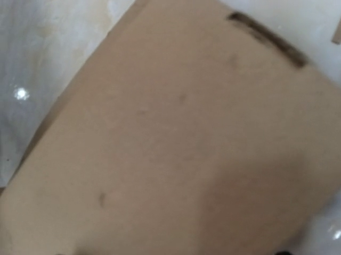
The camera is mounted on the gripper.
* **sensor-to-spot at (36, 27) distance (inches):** 8.5
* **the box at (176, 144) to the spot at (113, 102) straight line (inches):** 1.1
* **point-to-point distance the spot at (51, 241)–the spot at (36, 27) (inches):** 7.5
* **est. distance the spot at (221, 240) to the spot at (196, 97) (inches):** 1.6
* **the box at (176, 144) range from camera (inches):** 3.2
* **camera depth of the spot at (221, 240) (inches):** 2.8
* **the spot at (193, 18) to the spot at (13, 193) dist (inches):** 4.2
